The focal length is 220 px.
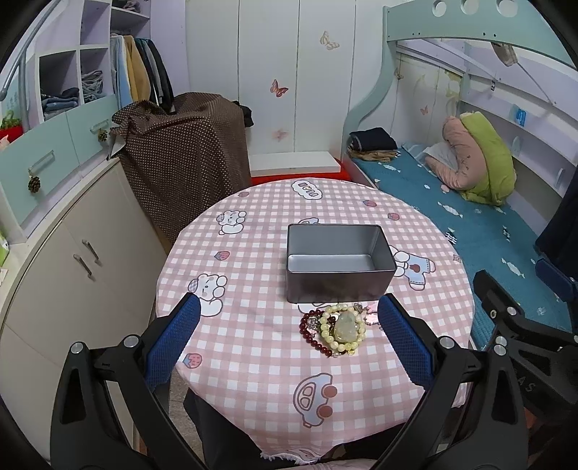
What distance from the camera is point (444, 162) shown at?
1212mm

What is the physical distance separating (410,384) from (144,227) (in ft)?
3.848

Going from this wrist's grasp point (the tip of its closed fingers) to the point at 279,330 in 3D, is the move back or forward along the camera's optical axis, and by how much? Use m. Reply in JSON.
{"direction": "forward", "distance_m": 0.139}

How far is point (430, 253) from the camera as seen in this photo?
370mm

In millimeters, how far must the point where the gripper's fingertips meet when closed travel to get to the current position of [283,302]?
185

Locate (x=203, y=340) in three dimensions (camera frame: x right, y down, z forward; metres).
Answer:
(-0.114, 0.142, 0.253)

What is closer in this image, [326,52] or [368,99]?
[326,52]

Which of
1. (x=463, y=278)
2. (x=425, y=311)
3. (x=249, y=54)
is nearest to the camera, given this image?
(x=425, y=311)

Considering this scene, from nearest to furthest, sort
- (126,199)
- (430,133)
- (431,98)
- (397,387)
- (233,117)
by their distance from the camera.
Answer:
(397,387)
(126,199)
(233,117)
(431,98)
(430,133)

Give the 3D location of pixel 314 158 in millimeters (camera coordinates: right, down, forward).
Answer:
(177, -531, 1517)

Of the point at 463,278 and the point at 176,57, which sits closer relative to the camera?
the point at 463,278

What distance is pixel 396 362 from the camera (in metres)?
0.224

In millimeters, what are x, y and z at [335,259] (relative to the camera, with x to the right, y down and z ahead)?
(77, 45, 363)

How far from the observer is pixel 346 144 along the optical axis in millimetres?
1532

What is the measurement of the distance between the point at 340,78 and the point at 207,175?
3.868ft

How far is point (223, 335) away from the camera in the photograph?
0.261m

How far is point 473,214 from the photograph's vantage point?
0.967 meters

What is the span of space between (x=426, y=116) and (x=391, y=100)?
1.275 ft

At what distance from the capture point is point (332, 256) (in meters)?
0.369

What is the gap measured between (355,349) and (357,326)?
32 millimetres

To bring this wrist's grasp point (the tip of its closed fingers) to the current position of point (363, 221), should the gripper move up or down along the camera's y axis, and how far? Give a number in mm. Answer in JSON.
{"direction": "up", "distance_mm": 58}

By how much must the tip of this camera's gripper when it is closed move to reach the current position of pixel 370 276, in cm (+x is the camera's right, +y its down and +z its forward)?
(10.2, 2.1, 13.4)

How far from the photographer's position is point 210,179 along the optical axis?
84.6 cm

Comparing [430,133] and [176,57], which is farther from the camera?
[430,133]

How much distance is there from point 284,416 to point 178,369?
0.143 meters

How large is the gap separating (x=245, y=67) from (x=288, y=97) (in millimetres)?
370

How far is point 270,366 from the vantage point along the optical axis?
0.231 metres
